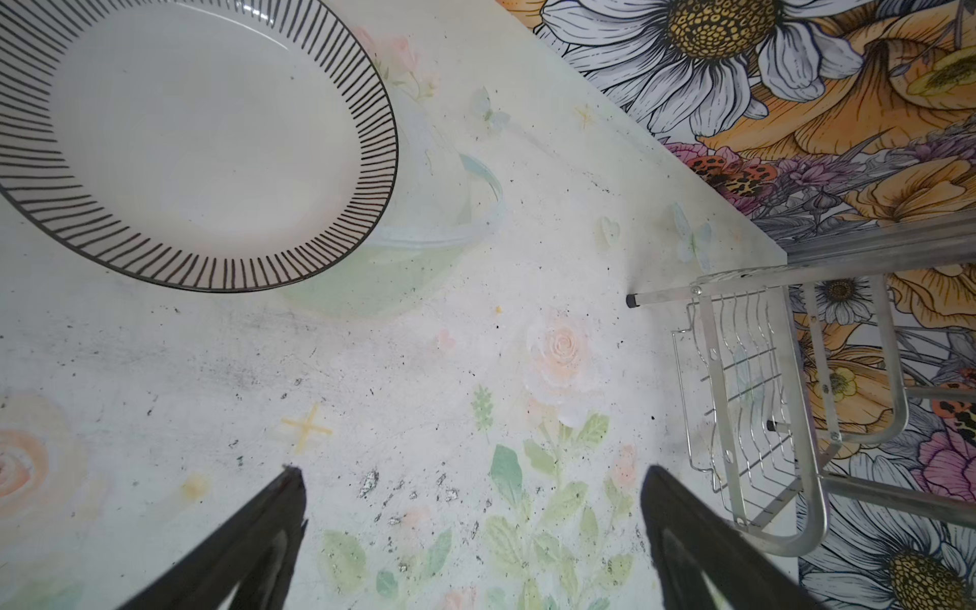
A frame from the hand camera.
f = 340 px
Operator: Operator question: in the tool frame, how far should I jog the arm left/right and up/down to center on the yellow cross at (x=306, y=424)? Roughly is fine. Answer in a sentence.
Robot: In the gripper frame, pointing the fingers straight at the yellow cross at (x=306, y=424) calls for a shift of 11 cm left and 9 cm down.
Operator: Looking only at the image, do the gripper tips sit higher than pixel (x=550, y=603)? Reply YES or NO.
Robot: YES.
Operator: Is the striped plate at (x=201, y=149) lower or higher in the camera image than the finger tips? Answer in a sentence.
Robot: The striped plate at (x=201, y=149) is higher in the camera image.
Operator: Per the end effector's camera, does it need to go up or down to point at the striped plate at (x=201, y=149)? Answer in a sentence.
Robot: In my own camera frame, to point at the striped plate I have to go up.
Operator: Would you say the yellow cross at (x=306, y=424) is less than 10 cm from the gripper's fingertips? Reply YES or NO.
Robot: NO.
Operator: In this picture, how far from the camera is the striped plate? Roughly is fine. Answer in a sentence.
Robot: From the viewpoint of this photo, the striped plate is 22 cm away.
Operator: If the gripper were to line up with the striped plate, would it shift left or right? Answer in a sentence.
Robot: The striped plate is positioned to the gripper's left.
